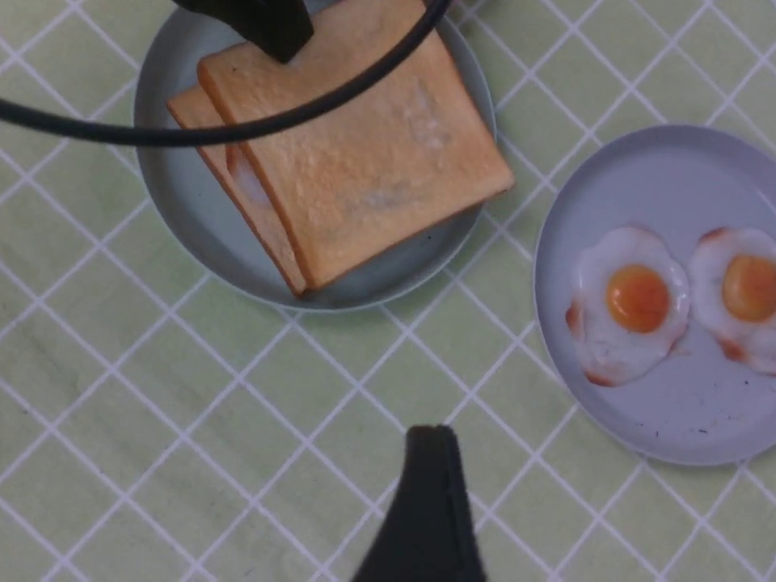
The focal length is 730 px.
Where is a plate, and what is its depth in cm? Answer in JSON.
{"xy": [679, 179], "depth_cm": 42.8}
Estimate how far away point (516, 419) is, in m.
0.396
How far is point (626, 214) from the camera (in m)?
0.419
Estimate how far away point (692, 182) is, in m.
0.429
